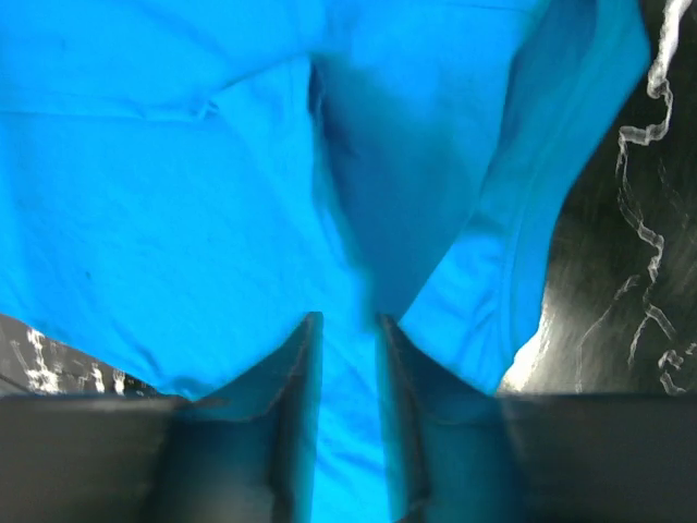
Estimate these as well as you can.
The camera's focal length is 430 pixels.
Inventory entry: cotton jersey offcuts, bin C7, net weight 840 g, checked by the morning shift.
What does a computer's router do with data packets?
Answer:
It forwards them between networks.
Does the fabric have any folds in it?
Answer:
Yes, it does.
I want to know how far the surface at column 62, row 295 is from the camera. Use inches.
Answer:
16.8
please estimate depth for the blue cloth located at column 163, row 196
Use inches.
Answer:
12.8
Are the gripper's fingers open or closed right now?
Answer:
Open, with a narrow gap.
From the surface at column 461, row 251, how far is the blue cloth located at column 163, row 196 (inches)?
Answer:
9.0
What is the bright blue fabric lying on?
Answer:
The blue fabric is lying on a dark, shiny surface with whitish streaks.
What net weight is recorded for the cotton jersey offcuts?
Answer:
840 g
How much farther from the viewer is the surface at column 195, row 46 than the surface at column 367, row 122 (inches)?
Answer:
1.6
